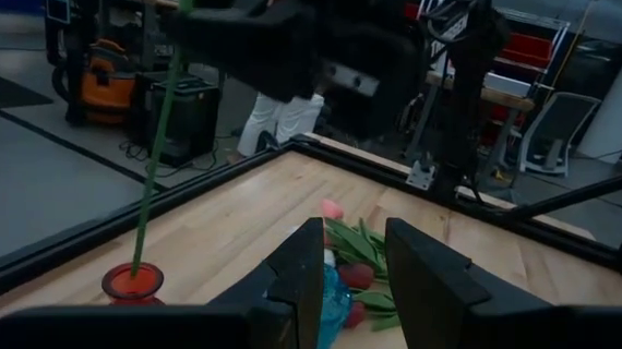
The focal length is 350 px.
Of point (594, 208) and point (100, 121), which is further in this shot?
point (594, 208)

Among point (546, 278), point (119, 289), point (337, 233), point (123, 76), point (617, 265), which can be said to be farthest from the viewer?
point (123, 76)

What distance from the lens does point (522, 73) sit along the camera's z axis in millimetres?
3495

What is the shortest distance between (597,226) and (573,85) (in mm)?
2042

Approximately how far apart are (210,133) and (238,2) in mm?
2535

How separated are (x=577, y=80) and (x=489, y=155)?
7.583 ft

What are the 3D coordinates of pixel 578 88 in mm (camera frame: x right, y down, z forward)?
(3342, -1068, 4223)

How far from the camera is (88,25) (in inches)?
129.46

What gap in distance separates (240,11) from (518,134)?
10.083ft

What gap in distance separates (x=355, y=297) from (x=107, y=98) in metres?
2.712

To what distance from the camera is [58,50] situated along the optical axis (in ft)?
11.474

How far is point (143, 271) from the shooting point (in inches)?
10.14

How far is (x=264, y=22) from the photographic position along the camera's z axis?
21.0 cm

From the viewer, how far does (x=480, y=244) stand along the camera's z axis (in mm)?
631

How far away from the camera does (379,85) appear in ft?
0.676

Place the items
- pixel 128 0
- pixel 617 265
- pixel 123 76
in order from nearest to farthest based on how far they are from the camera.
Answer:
1. pixel 617 265
2. pixel 123 76
3. pixel 128 0

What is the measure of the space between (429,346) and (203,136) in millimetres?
2671

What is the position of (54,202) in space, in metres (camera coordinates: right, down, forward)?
(-1.276, 0.139, 1.793)

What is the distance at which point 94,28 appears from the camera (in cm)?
329.9

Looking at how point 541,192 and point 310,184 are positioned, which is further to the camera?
point 541,192

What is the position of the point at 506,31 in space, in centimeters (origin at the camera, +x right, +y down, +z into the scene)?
(29.0, -21.3, 50.7)

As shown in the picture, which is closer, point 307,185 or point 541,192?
point 307,185

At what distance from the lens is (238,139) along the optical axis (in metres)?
3.107
